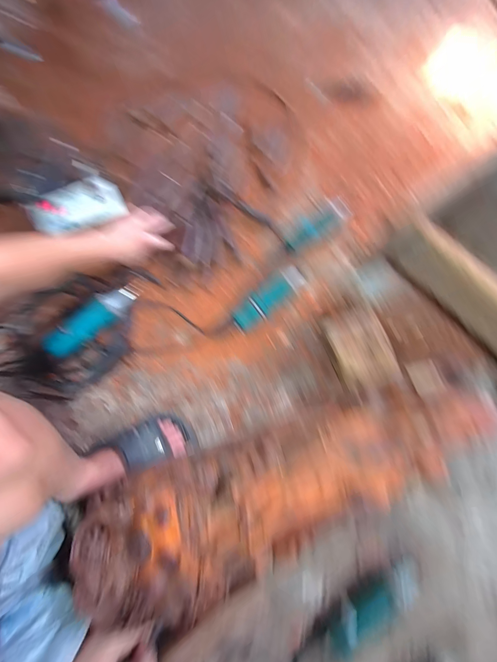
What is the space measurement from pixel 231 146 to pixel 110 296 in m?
0.501

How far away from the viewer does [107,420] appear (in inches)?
21.25

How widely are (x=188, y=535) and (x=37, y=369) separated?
0.465 m

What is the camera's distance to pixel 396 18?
0.825 m

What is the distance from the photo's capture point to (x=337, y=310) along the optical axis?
559 millimetres

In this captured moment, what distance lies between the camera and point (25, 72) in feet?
2.628

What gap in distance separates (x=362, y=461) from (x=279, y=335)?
0.999 feet

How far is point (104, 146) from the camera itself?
66.3cm

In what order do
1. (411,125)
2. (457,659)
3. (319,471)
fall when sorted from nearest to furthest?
(319,471) → (457,659) → (411,125)

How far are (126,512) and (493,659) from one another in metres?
0.632

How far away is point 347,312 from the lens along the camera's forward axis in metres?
0.550

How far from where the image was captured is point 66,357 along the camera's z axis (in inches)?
22.19

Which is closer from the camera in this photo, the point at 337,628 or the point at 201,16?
the point at 337,628

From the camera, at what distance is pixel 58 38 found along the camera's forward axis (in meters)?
0.800

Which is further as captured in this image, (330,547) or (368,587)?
(330,547)

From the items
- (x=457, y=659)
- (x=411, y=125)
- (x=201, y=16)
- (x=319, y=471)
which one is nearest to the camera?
(x=319, y=471)

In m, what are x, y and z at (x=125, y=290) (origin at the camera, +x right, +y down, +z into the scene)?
(-0.268, -0.088, 0.569)

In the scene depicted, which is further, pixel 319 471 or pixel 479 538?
pixel 479 538

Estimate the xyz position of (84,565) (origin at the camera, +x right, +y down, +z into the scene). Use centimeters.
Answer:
(-20.2, 28.8, 32.2)

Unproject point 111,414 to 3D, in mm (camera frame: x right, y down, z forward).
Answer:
(-285, 174, 543)

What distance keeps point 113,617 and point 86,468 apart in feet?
0.625

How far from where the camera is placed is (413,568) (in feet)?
1.426

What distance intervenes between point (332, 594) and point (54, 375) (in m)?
0.680
